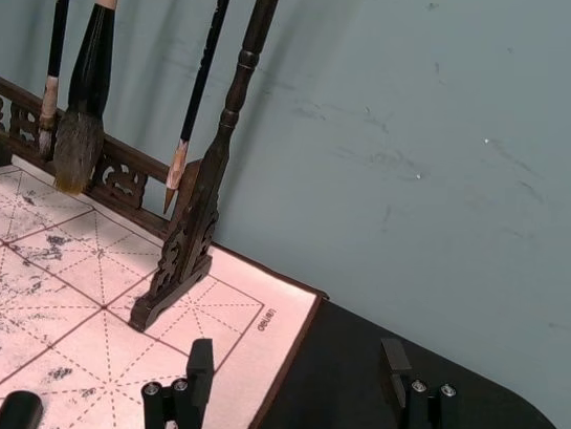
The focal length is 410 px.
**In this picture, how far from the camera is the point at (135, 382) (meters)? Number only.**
0.263

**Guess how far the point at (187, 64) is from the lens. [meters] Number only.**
0.401

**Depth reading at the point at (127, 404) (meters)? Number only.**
0.248

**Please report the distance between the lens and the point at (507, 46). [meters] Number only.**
0.328

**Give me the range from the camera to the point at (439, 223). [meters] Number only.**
0.384

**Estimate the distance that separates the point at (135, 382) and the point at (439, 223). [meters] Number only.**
0.287

